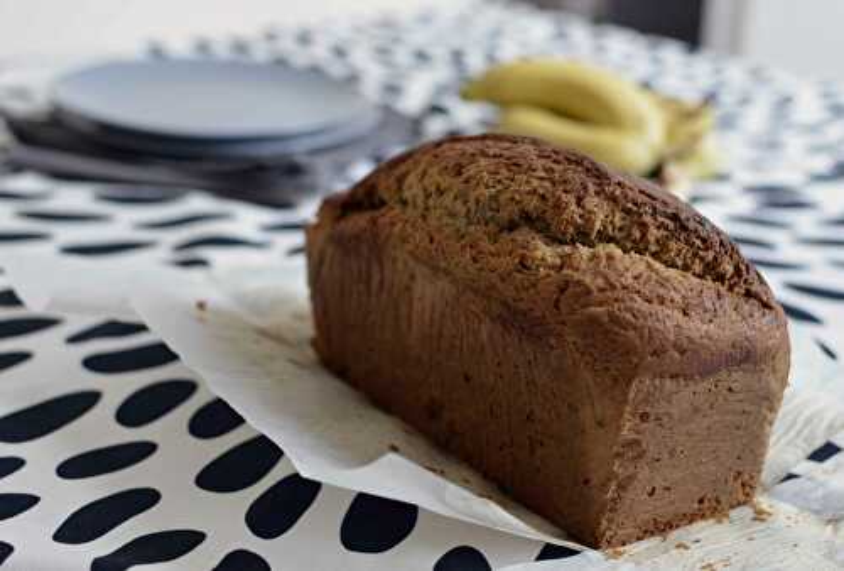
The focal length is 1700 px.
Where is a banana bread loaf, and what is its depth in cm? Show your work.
Pixel: (554, 331)
Edges: (324, 203), (763, 446)
Apparent size = √((763 - 324)² + (446 - 203)²) = 502 px
Real size ≈ 22.9 cm
Distance = focal length × real size / apparent size = 1700 × 22.9 / 502 = 77.5 cm
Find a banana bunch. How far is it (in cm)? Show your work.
Pixel: (600, 115)
Edges: (465, 85), (714, 152)
Apparent size = √((714 - 465)² + (152 - 85)²) = 258 px
Real size ≈ 17.9 cm
Distance = focal length × real size / apparent size = 1700 × 17.9 / 258 = 117.9 cm
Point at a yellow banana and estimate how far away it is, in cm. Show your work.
Pixel: (573, 95)
Edges: (470, 81), (662, 115)
Apparent size = √((662 - 470)² + (115 - 81)²) = 195 px
Real size ≈ 13.8 cm
Distance = focal length × real size / apparent size = 1700 × 13.8 / 195 = 120.3 cm
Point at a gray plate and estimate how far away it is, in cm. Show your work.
Pixel: (208, 100)
Edges: (53, 93), (370, 107)
Apparent size = √((370 - 53)² + (107 - 93)²) = 317 px
Real size ≈ 21.7 cm
Distance = focal length × real size / apparent size = 1700 × 21.7 / 317 = 116.4 cm
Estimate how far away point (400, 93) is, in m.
1.311
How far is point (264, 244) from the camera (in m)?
1.023
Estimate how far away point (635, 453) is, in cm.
75.0
